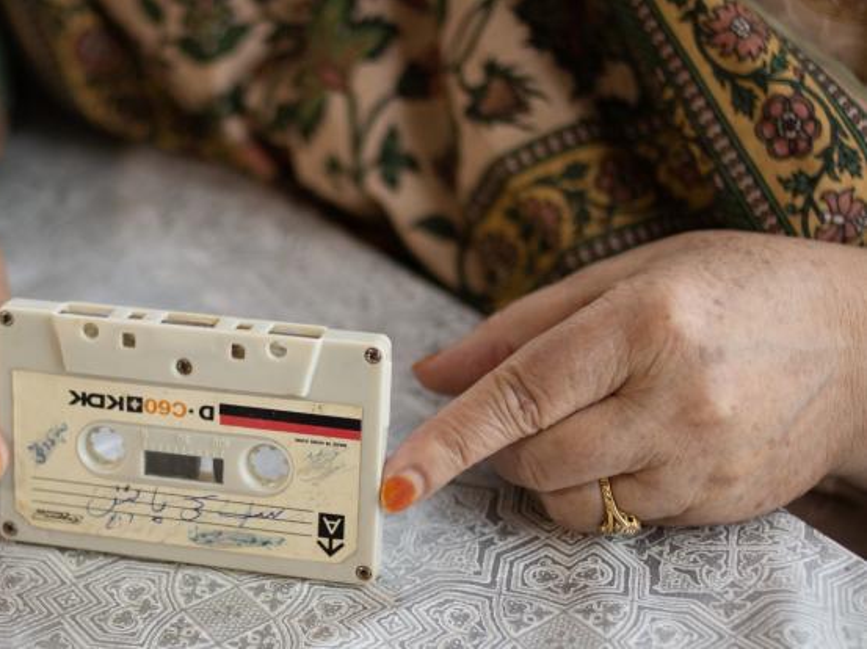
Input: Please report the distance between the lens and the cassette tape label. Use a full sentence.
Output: Relative to the camera, the cassette tape label sits at a depth of 51.6cm.
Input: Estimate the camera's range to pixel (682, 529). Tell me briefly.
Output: The range from the camera to pixel (682, 529) is 52.9cm.
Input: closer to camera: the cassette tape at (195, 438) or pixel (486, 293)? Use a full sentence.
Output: Out of the cassette tape at (195, 438) and pixel (486, 293), closest to the camera is the cassette tape at (195, 438).
